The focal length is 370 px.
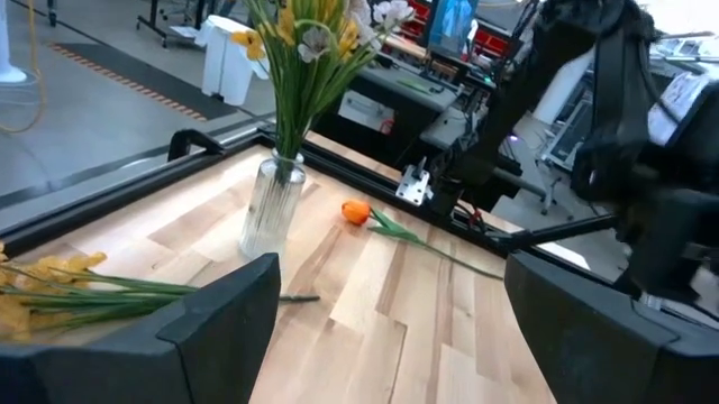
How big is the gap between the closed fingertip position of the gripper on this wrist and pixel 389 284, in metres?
0.384

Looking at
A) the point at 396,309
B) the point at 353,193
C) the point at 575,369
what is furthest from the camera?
the point at 353,193

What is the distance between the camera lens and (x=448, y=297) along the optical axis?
1.655 feet

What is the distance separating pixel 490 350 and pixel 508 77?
0.378m

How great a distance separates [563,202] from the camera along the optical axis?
12.576ft

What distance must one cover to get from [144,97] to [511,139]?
8.521 ft

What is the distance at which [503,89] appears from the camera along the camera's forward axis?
21.11 inches

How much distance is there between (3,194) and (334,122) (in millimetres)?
1367

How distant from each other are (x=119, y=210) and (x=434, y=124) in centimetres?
86.2

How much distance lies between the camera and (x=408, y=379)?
36.5 centimetres

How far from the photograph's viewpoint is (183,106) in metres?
2.751

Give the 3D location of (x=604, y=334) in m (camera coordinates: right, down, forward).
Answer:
(0.046, 0.025, 0.069)

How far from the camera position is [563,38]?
1.448 ft

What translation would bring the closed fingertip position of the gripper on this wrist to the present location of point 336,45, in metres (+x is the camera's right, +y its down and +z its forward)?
(-0.032, -0.151, 0.191)

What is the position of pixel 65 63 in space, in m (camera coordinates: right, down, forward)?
(-2.158, -1.031, 2.614)

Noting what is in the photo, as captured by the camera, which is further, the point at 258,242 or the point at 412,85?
the point at 412,85

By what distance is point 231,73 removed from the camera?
301.0 centimetres

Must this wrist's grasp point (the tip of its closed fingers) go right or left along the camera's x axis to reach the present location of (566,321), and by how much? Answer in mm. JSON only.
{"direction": "right", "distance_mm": 35}

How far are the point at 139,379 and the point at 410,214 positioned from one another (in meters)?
0.638

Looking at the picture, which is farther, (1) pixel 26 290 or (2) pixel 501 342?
(2) pixel 501 342

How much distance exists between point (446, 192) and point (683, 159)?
0.386m

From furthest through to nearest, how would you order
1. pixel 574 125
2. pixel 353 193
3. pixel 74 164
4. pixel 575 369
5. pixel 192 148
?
1. pixel 574 125
2. pixel 74 164
3. pixel 353 193
4. pixel 192 148
5. pixel 575 369

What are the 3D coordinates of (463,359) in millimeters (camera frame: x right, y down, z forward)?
(115, 177, 414)

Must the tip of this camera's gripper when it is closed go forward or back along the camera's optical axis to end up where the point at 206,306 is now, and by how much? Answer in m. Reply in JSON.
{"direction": "back", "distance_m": 0.039}

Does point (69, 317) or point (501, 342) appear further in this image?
point (501, 342)

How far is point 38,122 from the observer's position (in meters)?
1.926

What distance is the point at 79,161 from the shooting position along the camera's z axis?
5.877 feet
